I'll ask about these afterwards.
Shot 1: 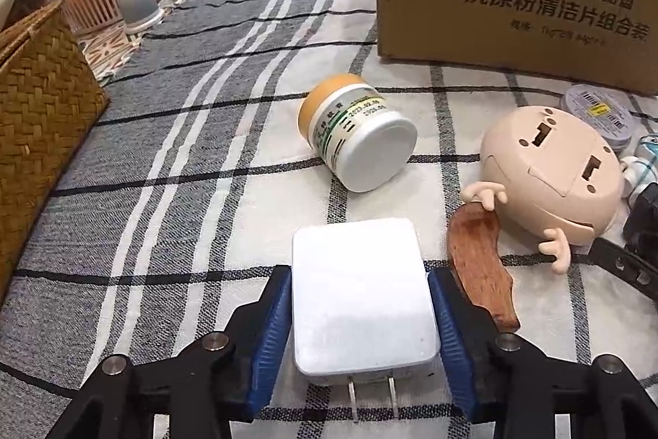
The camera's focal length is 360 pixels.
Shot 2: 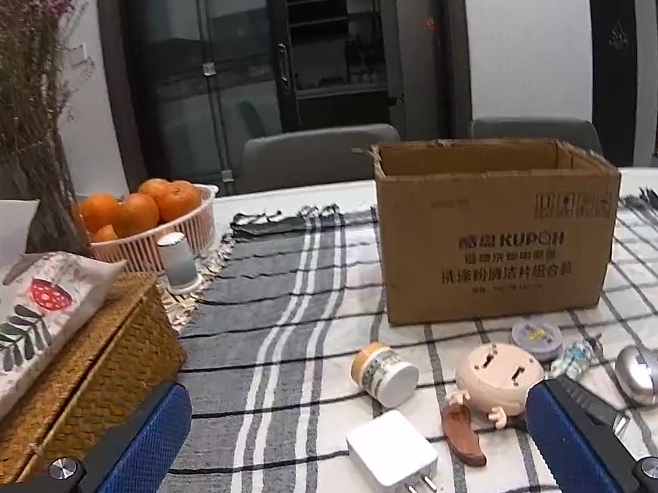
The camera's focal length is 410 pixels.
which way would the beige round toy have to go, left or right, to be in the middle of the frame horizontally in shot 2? Left.
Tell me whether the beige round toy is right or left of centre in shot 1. Right.
